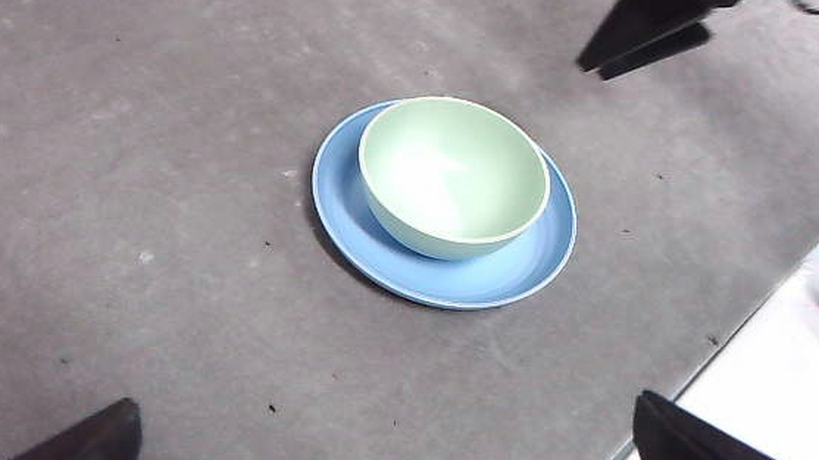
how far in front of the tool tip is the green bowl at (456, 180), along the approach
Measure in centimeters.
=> 40.5 cm
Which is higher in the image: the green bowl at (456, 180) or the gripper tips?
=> the green bowl at (456, 180)
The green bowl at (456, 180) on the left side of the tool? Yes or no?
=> no
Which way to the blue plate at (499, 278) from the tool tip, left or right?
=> right
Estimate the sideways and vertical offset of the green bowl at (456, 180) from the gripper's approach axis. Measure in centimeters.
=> 5.1 cm right / 5.8 cm down
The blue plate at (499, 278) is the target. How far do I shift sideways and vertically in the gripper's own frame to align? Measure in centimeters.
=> 7.7 cm right / 11.2 cm down
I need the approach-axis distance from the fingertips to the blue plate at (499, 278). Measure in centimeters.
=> 33.5 cm
